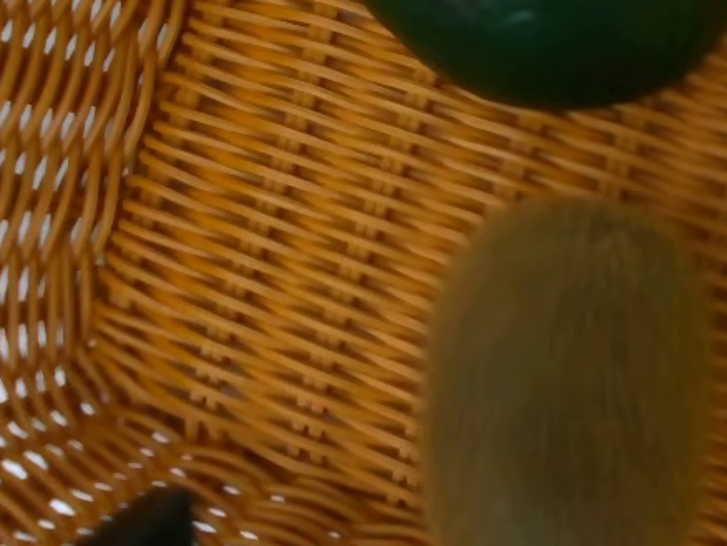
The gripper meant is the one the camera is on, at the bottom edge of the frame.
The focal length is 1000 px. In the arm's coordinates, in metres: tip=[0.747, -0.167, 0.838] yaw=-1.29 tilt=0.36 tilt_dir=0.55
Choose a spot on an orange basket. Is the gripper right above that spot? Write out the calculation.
Orange basket: at (224, 188)
Going straight down, the gripper lands at: (558, 392)
Gap right in the picture ≈ -0.078 m
Gap up in the picture ≈ 0.046 m
Picture right, in the arm's axes = (cos(yaw), sin(yaw)) = (cos(-1.29), sin(-1.29)) = (0.277, -0.961)
Picture up, in the arm's axes = (-sin(yaw), cos(yaw)) = (0.961, 0.277)
Move = gap right × picture right + gap up × picture up = -0.078 × (0.277, -0.961) + 0.046 × (0.961, 0.277) = (0.023, 0.088) m
New position = tip + move = (0.747, -0.167) + (0.023, 0.088) = (0.770, -0.079) m
Distance to move = √(0.023² + 0.088²) = 0.091 m
Lined up (within 0.02 m)? 0.091 ≥ 0.02, so no
